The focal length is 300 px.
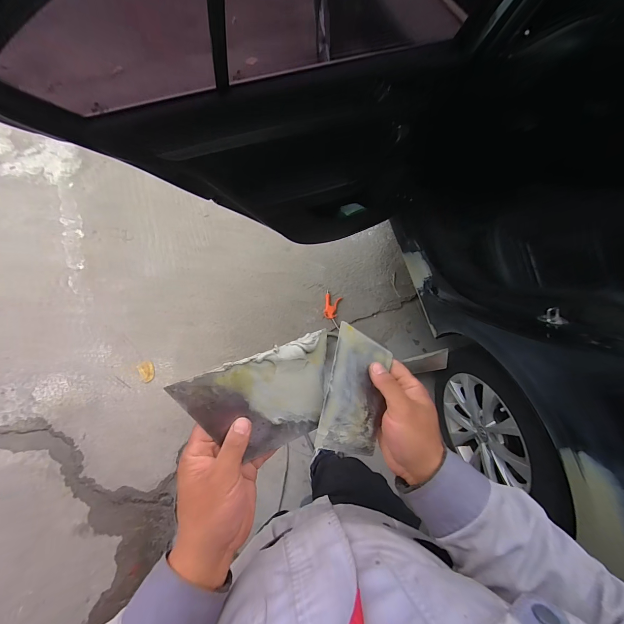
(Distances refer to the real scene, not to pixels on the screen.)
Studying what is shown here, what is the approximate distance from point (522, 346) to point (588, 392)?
147mm

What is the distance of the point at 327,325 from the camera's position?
155.8cm

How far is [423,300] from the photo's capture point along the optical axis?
1300mm

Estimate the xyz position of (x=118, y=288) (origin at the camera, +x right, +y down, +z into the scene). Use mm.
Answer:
(-1048, -127, 1615)

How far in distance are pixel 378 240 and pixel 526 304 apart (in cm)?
105.8

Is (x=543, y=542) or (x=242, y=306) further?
(x=242, y=306)

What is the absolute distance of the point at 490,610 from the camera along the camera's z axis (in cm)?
19.7

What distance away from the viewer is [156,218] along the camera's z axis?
5.930 feet

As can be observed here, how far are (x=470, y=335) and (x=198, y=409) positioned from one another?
0.93m

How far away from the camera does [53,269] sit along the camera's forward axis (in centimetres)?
166.3

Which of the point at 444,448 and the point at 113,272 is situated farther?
the point at 113,272

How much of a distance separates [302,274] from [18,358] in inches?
57.40

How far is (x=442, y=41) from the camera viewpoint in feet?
2.65

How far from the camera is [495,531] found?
0.28 metres

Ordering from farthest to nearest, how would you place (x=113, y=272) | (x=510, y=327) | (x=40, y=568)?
(x=113, y=272) → (x=40, y=568) → (x=510, y=327)

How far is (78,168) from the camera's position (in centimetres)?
198.4

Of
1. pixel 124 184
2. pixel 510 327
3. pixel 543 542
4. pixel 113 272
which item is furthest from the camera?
pixel 124 184

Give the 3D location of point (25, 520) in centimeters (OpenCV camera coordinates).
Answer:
(-115.2, 83.9, 119.9)

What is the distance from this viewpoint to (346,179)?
1.00 metres

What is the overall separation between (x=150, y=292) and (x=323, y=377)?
1.53 meters

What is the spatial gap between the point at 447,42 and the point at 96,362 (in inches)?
72.40

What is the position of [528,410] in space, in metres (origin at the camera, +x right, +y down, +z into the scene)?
(0.565, 0.258, 0.779)

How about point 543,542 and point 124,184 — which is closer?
point 543,542
